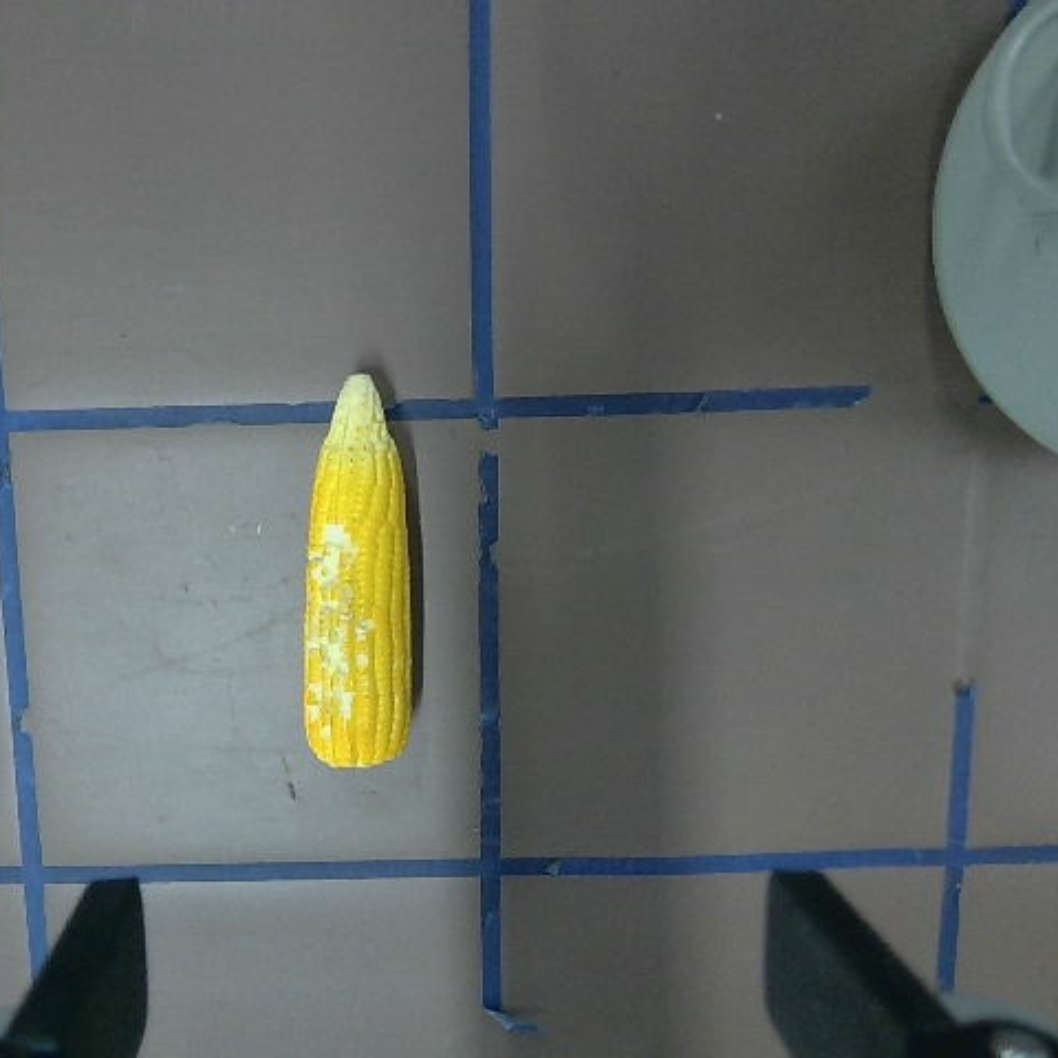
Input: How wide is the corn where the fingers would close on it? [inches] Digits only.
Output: 1.8
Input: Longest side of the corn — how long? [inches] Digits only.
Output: 7.1
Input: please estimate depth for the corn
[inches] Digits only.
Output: 18.2
